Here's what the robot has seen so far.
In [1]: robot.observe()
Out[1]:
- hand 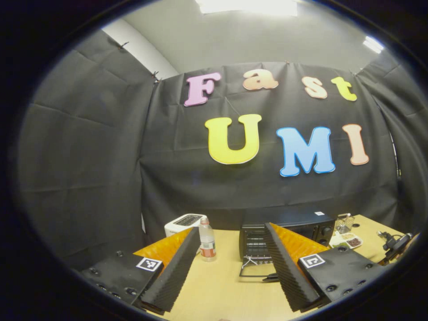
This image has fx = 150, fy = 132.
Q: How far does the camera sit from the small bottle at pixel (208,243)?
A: Approximately 45.8 cm
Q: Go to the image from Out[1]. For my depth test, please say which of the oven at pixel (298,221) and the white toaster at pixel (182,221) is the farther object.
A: The white toaster
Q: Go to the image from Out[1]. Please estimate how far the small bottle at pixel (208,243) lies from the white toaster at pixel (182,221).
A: Approximately 17.5 cm
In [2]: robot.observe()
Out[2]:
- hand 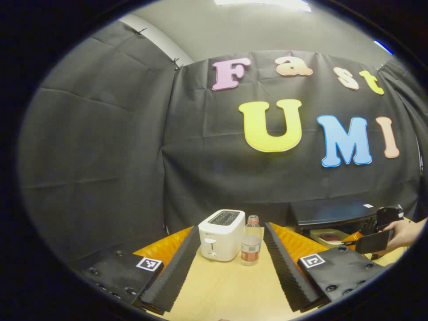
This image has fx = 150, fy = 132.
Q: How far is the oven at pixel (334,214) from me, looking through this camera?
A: Approximately 31.5 cm
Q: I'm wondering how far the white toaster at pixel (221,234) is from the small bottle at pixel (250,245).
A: Approximately 9.9 cm
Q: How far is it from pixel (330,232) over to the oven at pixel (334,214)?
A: Approximately 7.4 cm
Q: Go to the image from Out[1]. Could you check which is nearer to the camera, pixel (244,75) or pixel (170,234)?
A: Pixel (170,234)
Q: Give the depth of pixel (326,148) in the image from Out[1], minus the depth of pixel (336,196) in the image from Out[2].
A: 15.0 cm
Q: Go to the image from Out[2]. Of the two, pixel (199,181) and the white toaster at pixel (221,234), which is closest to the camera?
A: The white toaster at pixel (221,234)
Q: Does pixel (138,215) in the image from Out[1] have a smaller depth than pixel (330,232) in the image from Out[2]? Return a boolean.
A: False
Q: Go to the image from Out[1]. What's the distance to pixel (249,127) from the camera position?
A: Approximately 83.4 cm
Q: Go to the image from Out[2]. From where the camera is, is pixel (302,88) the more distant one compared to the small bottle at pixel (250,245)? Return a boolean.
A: True
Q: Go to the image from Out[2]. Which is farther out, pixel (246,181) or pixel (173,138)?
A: Pixel (173,138)
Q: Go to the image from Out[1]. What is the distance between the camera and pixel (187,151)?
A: Approximately 91.8 cm
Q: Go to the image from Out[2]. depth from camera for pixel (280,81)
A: Approximately 72.5 cm
